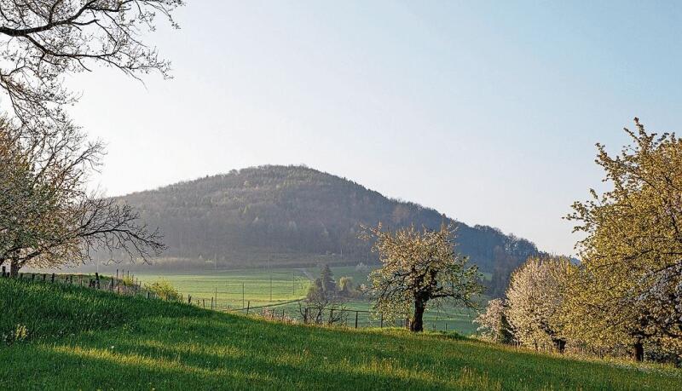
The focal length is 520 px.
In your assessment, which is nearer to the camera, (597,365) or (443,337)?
(597,365)

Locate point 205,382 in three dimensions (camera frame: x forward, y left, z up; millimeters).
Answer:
(10234, 2665, -3659)

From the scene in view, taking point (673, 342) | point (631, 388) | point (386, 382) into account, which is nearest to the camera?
point (386, 382)

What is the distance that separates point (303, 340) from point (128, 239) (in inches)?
810

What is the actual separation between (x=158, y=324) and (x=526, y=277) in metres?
66.6

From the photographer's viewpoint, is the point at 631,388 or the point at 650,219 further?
the point at 650,219

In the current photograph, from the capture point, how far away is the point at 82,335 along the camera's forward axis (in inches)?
590

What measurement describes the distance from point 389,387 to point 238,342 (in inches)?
236

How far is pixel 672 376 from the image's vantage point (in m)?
20.6

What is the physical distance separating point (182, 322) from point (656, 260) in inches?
843

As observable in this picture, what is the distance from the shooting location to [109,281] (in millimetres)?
39062

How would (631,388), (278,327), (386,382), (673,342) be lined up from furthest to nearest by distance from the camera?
(673,342) → (278,327) → (631,388) → (386,382)

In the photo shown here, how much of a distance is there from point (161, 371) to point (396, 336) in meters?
16.3

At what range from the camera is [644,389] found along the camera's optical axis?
1464 centimetres

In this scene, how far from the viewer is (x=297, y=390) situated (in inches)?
399

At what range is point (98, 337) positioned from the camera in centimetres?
1470

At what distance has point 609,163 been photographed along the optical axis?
28047 millimetres

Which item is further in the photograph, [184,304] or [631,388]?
[184,304]

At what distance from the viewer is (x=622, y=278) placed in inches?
1004

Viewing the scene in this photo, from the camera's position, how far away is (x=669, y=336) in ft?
100

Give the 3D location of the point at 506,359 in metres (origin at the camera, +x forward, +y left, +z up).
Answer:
(19.53, -6.20, -6.15)

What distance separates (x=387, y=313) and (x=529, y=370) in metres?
26.2

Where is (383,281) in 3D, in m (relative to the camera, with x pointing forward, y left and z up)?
(42.69, -3.45, -7.04)
